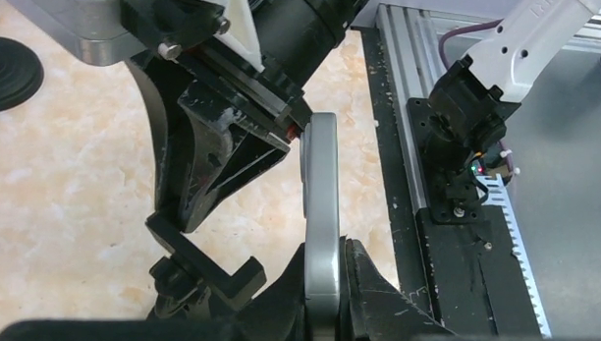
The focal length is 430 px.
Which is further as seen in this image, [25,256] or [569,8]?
[25,256]

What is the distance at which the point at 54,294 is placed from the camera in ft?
1.348

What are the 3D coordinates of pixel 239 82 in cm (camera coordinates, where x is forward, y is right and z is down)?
(17.1, -2.4, -3.4)

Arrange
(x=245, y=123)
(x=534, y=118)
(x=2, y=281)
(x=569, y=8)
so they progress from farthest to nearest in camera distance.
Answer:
1. (x=534, y=118)
2. (x=2, y=281)
3. (x=569, y=8)
4. (x=245, y=123)

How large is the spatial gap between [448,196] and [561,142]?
0.241 m

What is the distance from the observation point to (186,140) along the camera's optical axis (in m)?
0.225

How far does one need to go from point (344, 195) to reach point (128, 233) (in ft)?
0.801

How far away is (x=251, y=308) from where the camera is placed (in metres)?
0.088

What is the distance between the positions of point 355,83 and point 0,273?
0.478m

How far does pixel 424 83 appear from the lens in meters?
0.641

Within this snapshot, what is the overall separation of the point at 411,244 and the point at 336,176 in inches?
16.77

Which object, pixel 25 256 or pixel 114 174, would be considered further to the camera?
pixel 114 174

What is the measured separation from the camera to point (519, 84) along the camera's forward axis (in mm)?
409

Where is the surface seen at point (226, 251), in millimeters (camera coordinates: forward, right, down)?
(457, -78, 86)

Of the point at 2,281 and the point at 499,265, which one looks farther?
the point at 499,265

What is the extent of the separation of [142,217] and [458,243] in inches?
14.20

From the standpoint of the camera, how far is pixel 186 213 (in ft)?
0.794

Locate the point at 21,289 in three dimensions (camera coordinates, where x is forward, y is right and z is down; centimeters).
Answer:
(41.0, -26.2, 11.2)

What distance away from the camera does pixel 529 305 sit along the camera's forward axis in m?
0.457

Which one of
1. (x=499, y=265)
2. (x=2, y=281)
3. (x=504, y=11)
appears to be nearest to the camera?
(x=2, y=281)

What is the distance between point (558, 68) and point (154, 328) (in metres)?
0.831

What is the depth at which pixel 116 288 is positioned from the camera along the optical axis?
421 mm

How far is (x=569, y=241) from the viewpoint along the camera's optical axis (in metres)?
0.515
